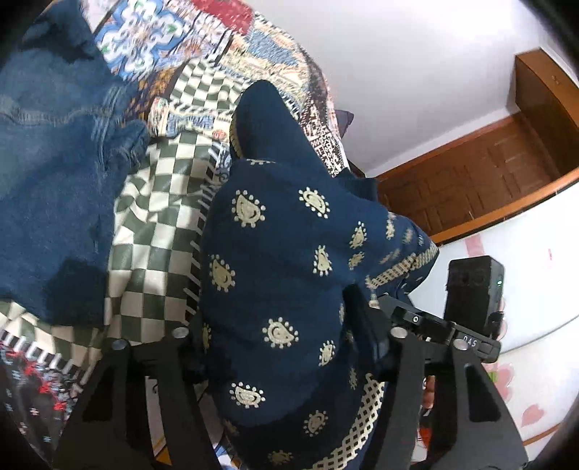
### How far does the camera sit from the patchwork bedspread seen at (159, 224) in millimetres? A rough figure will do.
117 mm

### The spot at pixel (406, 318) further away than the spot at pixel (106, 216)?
yes

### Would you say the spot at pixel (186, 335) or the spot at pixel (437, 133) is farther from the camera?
the spot at pixel (437, 133)

